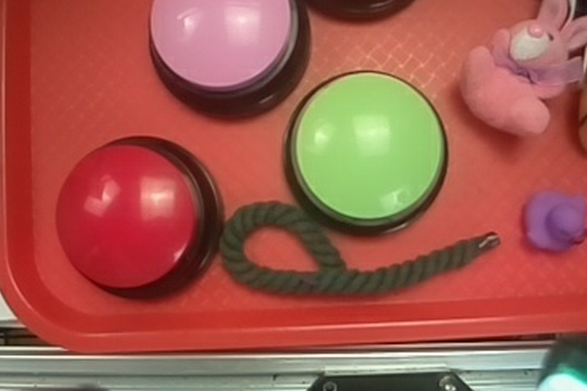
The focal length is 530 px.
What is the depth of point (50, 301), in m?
0.288
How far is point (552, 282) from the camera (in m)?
0.295
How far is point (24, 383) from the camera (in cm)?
28.9
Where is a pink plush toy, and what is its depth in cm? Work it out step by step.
Pixel: (529, 66)
Endpoints: (496, 34), (568, 86)
Apparent span = √((568 - 496)² + (86 - 34)²) = 89 px
True span ≈ 4.6 cm
Distance from the camera = focal length · true span / apparent span = 530 · 4.6 / 89 = 27.4 cm
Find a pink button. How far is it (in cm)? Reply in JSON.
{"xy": [222, 7], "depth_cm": 26.6}
